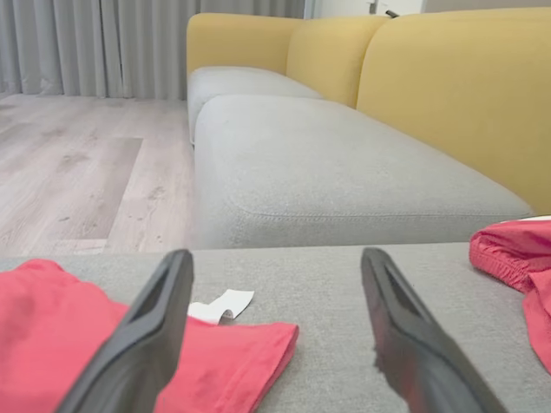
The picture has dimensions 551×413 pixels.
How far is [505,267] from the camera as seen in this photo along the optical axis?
0.366 metres

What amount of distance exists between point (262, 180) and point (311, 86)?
1582 mm

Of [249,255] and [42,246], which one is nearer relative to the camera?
[249,255]

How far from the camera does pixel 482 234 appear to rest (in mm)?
391

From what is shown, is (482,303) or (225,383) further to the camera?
(482,303)

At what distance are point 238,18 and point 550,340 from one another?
2.832 meters

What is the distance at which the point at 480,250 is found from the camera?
1.262 ft

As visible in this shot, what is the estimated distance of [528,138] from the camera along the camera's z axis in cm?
81.6

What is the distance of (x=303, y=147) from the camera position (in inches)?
32.65

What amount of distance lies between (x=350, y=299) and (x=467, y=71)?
0.882 meters

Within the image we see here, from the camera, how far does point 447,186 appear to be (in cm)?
71.7

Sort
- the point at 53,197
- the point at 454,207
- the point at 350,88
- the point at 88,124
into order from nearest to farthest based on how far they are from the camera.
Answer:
1. the point at 454,207
2. the point at 53,197
3. the point at 350,88
4. the point at 88,124

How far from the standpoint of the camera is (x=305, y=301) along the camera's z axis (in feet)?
1.056

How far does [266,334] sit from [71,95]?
354.6cm

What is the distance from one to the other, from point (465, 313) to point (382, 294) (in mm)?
265

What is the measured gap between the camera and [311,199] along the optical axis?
25.18 inches

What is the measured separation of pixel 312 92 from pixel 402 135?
2.873ft

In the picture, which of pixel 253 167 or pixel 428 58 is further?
pixel 428 58

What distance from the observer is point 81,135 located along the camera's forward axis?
7.302 ft

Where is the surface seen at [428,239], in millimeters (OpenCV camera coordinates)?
(234, 52, 648)

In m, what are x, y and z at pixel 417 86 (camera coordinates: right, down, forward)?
(0.405, -0.341, 1.224)

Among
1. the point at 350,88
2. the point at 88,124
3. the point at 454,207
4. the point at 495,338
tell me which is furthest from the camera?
the point at 88,124

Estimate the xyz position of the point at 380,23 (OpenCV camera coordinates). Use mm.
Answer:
(382, -664, 1572)
